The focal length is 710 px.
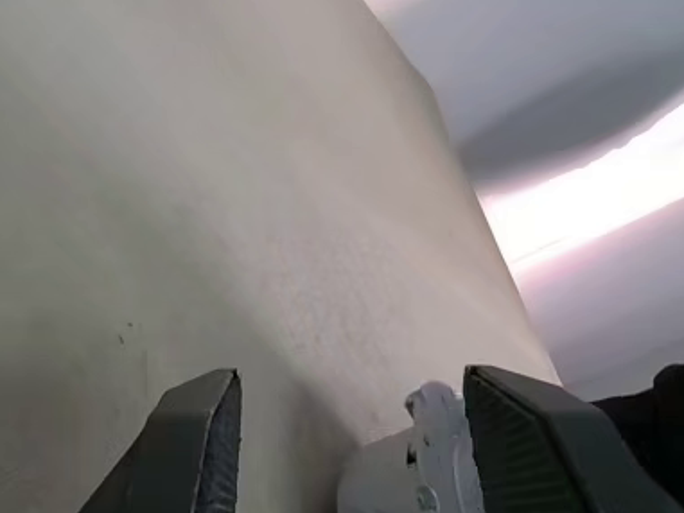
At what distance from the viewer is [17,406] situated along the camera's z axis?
11.4 cm

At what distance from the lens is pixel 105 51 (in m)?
0.217

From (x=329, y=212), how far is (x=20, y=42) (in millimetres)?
177

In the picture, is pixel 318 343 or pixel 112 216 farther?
pixel 318 343

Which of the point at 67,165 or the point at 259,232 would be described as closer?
the point at 67,165

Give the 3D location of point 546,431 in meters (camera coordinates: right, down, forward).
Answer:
(0.022, 0.019, 0.077)

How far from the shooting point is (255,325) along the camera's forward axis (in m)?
0.209

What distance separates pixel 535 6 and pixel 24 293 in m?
0.893

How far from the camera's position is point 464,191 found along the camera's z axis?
84.6 cm

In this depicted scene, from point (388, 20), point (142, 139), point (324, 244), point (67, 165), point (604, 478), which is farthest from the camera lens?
point (388, 20)

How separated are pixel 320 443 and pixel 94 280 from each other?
8.9 centimetres

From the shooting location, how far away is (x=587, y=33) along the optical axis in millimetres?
945

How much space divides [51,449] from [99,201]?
7.2cm

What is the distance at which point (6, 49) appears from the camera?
171mm

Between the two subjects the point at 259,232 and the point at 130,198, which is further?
the point at 259,232

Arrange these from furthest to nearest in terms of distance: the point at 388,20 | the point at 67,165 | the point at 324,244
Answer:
the point at 388,20 → the point at 324,244 → the point at 67,165

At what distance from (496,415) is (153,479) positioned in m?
0.046

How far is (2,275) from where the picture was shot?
129 mm

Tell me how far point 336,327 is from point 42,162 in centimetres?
13.6

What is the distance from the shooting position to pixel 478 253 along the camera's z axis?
2.395 ft

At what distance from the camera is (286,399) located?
7.98 inches

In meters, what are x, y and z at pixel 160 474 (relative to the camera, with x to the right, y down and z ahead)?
(-0.019, 0.023, 0.072)

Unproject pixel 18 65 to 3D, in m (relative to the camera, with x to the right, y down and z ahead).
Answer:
(-0.080, -0.047, 0.172)
